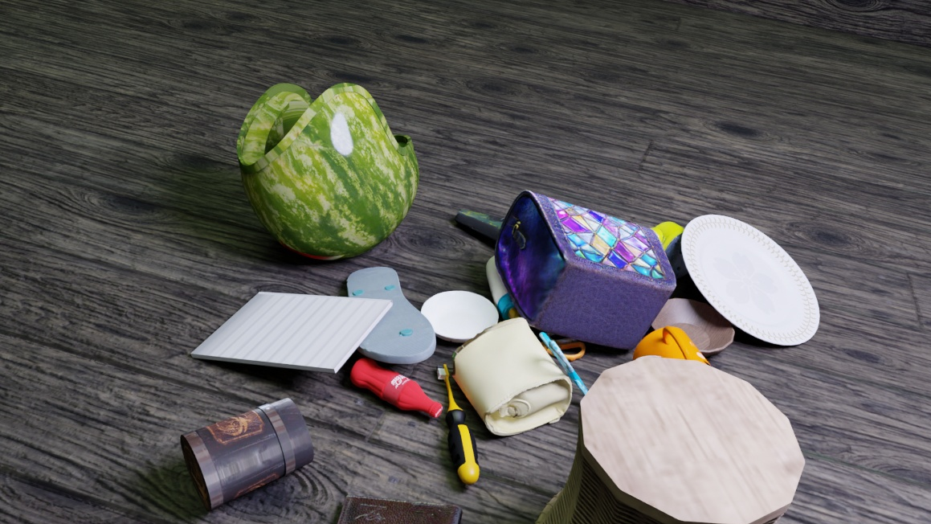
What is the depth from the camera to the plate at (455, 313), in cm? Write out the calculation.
Opposite edges: (421, 313), (498, 313)
Physical size parallel to the image plane ≈ 10.5 cm
Size in pixels = 498 - 421 = 77 px
Focal length ≈ 740 px
Depth = focal length · physical size / size in pixels = 740 · 10.5 / 77 = 100.9 cm
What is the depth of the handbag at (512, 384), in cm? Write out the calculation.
Opposite edges: (488, 328), (553, 423)
Physical size parallel to the image plane ≈ 13.8 cm
Size in pixels = √((553 - 488)² + (423 - 328)²) = 115 px
Depth = focal length · physical size / size in pixels = 740 · 13.8 / 115 = 88.8 cm
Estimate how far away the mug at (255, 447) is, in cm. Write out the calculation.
Opposite edges: (190, 474), (308, 429)
Physical size parallel to the image plane ≈ 13.1 cm
Size in pixels = √((308 - 190)² + (474 - 429)²) = 126 px
Depth = focal length · physical size / size in pixels = 740 · 13.1 / 126 = 76.9 cm
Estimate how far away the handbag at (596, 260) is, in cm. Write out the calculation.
Opposite edges: (496, 240), (670, 295)
Physical size parallel to the image plane ≈ 25.0 cm
Size in pixels = √((670 - 496)² + (295 - 240)²) = 182 px
Depth = focal length · physical size / size in pixels = 740 · 25.0 / 182 = 101.6 cm
